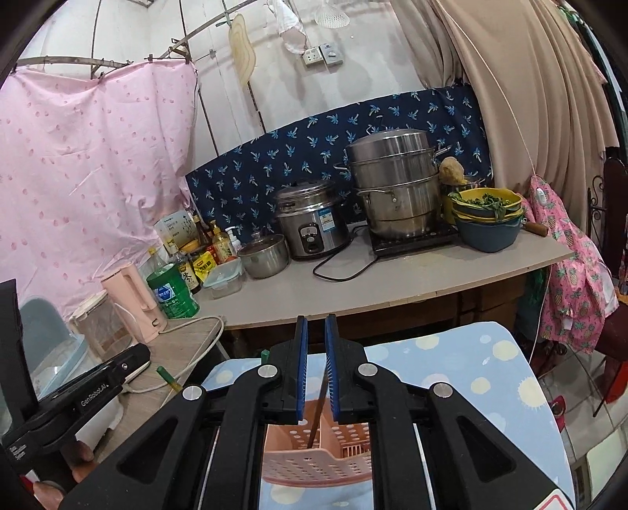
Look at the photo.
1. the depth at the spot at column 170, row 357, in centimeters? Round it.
51 centimeters
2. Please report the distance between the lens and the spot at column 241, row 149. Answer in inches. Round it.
39 inches
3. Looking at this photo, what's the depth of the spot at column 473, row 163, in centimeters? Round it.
78 centimeters
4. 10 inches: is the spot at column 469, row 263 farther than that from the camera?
yes
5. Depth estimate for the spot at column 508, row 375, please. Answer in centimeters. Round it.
28 centimeters
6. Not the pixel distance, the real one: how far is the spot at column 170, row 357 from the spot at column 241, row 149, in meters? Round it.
0.90 meters
